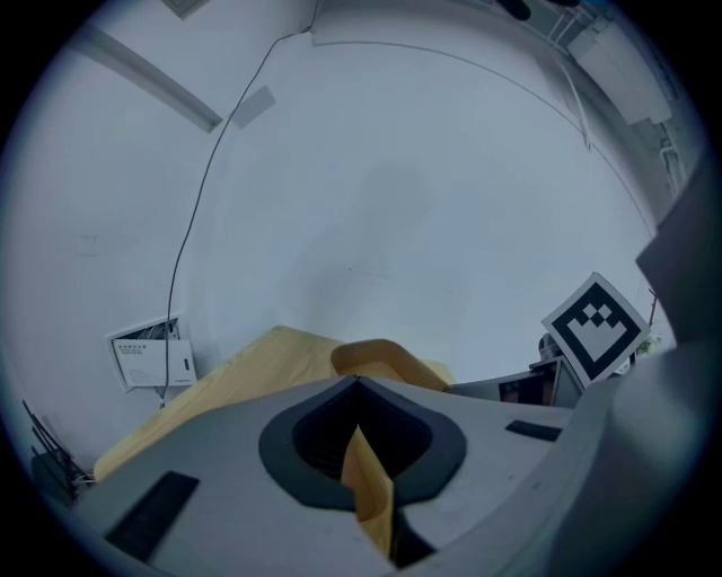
Ranking the surface at (437, 380) and the surface at (238, 375) by depth, the farther comes out as the surface at (238, 375).
Ranking the surface at (456, 229) and the surface at (249, 325) by depth, the farther comes out as the surface at (249, 325).
Measured from the camera, the surface at (325, 283) is 53 centimeters away.
The actual distance between the surface at (325, 283) and the surface at (249, 325) is close to 35 centimeters.
The distance from the surface at (238, 375) to the surface at (456, 229) is 69 centimeters.
Going straight from the surface at (437, 380) to the surface at (342, 272) covers 41 centimeters.
From where the picture was taken, the surface at (342, 272) is about 52 centimeters away.
The surface at (358, 236) is at a depth of 50 centimeters.
